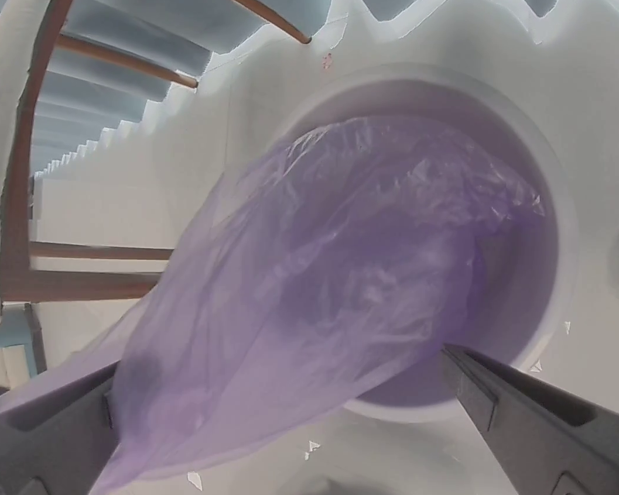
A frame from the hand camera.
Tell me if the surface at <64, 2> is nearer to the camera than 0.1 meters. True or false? false
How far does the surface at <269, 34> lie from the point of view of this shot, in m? 0.501 meters
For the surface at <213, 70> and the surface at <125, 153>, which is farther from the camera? the surface at <125, 153>
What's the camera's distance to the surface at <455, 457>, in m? 0.375 meters
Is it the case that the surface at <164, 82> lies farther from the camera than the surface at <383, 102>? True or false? true
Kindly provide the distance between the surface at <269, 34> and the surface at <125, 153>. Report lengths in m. 0.633 meters
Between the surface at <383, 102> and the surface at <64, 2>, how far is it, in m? 0.365 meters
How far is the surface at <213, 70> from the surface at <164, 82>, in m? 0.137 meters
